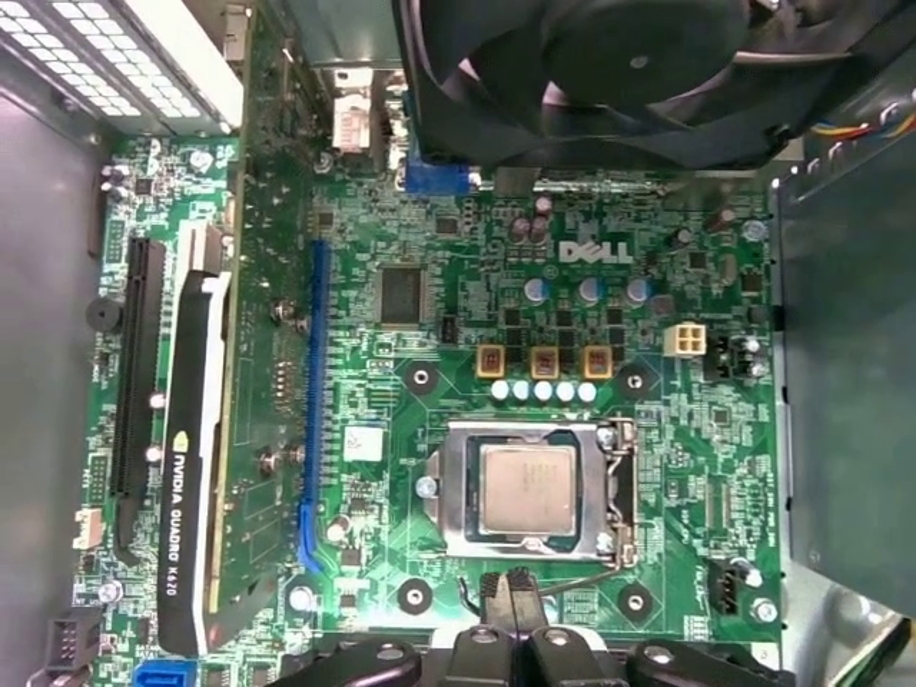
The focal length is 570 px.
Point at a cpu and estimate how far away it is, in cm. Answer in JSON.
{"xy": [528, 490], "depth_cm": 19.0}
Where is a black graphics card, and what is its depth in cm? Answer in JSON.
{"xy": [193, 457], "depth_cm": 12.9}
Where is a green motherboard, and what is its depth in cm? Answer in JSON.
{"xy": [428, 372], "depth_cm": 20.1}
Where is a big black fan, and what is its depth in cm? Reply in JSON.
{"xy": [644, 72], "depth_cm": 11.3}
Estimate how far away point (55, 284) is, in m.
0.190
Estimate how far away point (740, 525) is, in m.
0.195
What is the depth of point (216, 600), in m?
0.125
